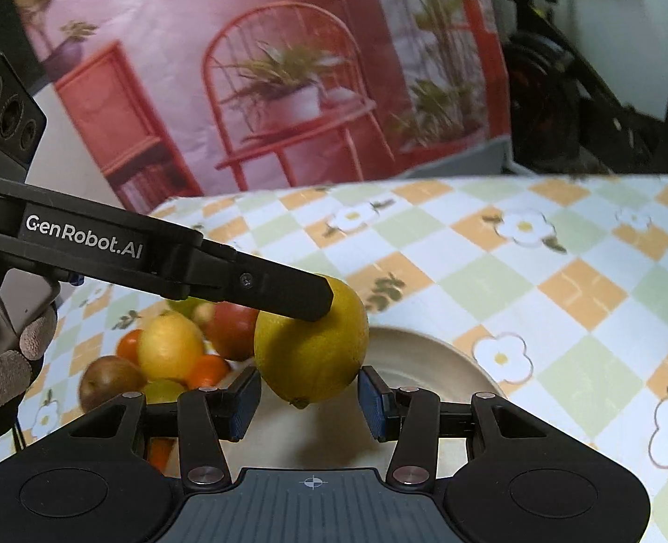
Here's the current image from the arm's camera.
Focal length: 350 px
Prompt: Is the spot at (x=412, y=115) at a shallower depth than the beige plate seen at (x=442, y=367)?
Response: no

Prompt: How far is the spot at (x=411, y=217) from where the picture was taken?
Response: Looks like 34.3 centimetres.

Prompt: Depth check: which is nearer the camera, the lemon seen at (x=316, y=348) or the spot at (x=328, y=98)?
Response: The lemon seen at (x=316, y=348) is nearer.

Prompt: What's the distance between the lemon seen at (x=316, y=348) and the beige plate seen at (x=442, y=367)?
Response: 9.1 centimetres or so.

